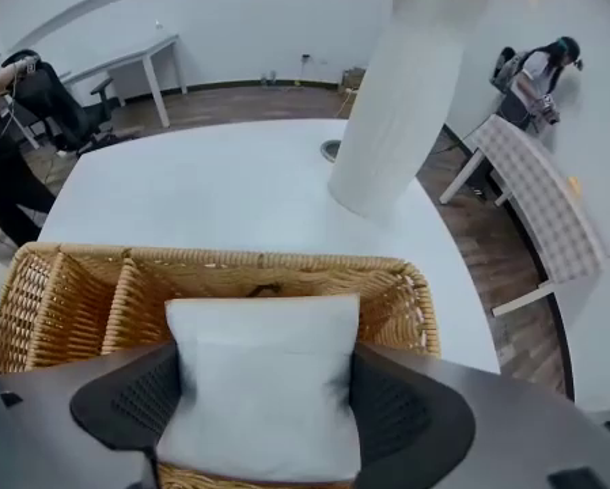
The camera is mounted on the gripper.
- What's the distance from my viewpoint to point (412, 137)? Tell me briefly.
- 0.160 metres, roughly.
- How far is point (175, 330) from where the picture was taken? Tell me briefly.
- Close to 0.070 metres.
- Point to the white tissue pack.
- (264, 382)
